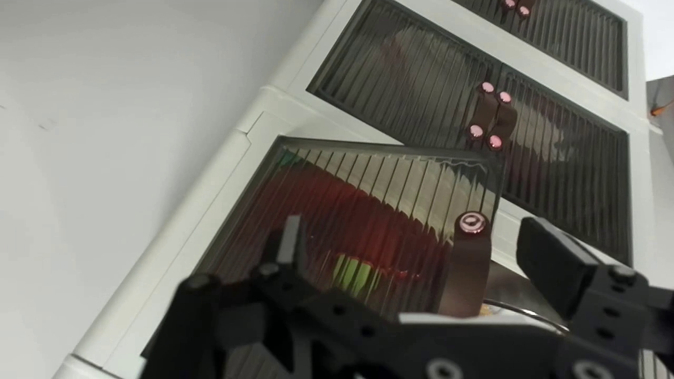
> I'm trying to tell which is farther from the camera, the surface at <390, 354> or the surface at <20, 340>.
The surface at <20, 340>
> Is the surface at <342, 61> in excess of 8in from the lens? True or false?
True
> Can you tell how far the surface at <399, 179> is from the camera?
15.0in
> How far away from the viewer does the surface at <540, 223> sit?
5.8in
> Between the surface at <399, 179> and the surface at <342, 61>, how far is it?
5.8in
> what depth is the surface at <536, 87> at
19.5in
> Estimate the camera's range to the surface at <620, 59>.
22.9in
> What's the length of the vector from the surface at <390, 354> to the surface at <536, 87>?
20.2in
